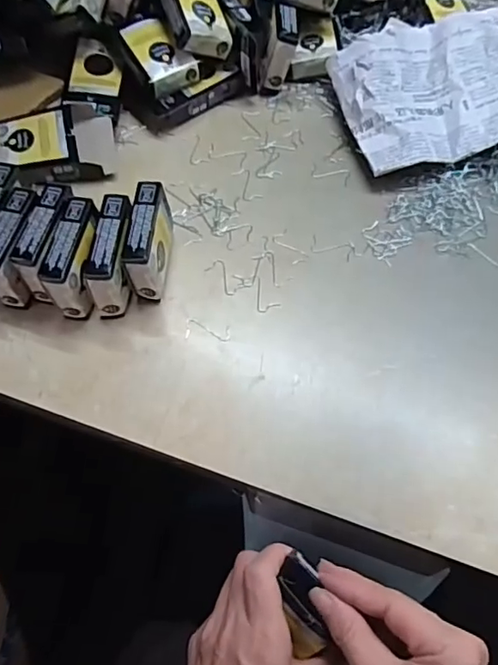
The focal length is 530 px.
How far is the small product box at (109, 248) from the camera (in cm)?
40.3
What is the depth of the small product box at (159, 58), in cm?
48.6
